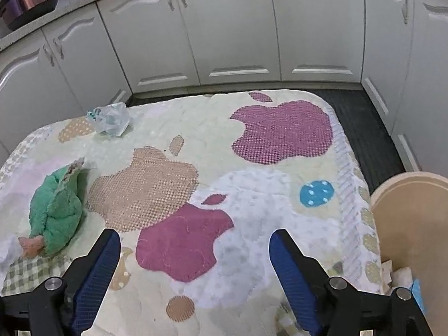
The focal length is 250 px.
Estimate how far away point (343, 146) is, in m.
0.233
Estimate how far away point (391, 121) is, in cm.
76.0
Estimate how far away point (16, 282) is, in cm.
20.9
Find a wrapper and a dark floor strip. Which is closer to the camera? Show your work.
Wrapper: at (111, 120), depth ≈ 33.8 cm
Dark floor strip: at (378, 130), depth ≈ 86.7 cm
Comparison: 33.8 < 86.7
Closer: wrapper
